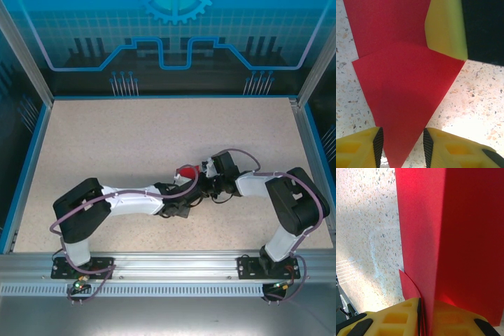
Q1. Looking at the image, how far left or right of the fingertips is the red paper at 405,91?
A1. Right 0.1cm.

Q2. Forward distance along the gripper's axis, fingertips to the red paper at 405,91?
A2. 2.1cm.

Q3. In the wrist cam view, is the red paper at 405,91 up or down from where the gripper points, and by how much?
A3. Up 2.1cm.

